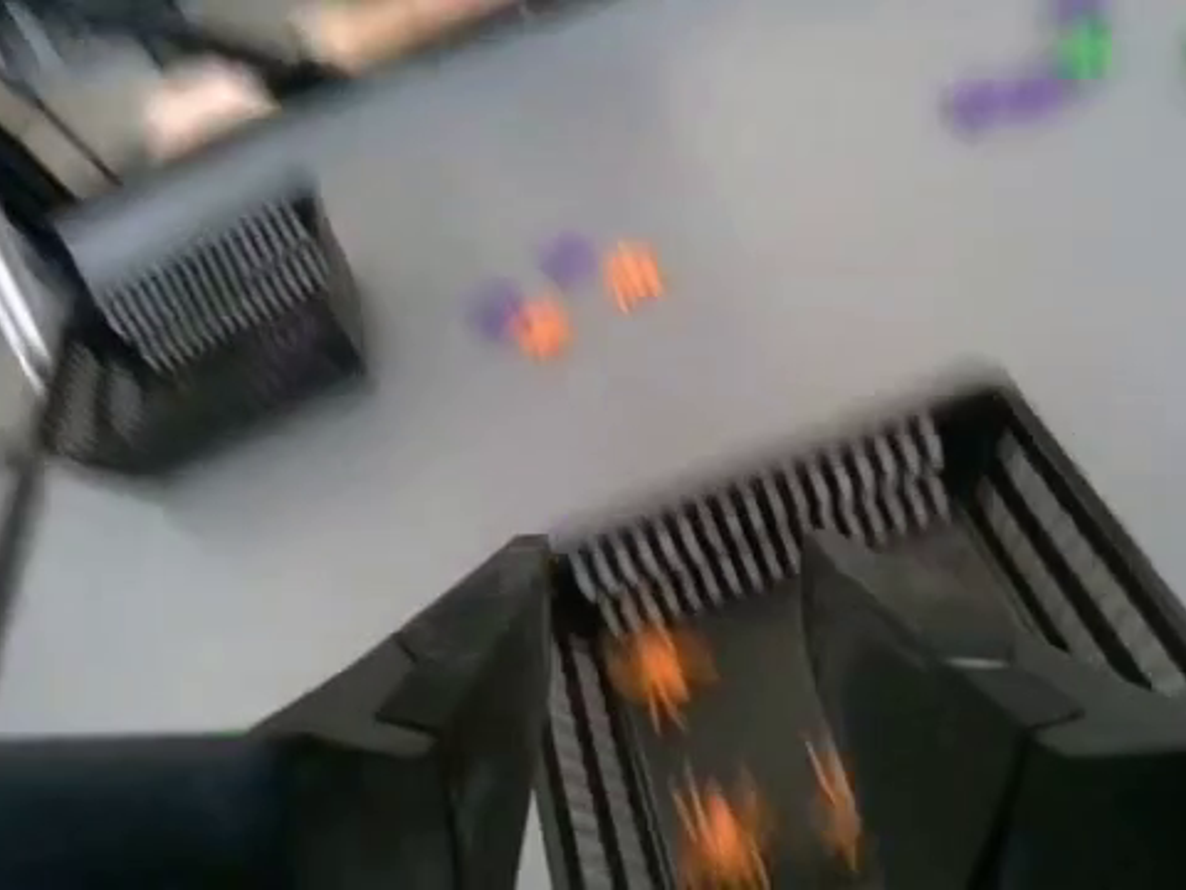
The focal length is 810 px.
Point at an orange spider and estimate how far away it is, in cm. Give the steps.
Position in the image: (727, 826)
Edge pixels: (683, 828), (767, 828)
Apparent size = 767 - 683 = 84 px
True size: about 2.2 cm
Distance from the camera = focal length * true size / apparent size = 810 * 2.2 / 84 = 21.2 cm
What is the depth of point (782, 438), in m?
0.27
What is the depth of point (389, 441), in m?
0.34
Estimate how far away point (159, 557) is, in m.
0.35
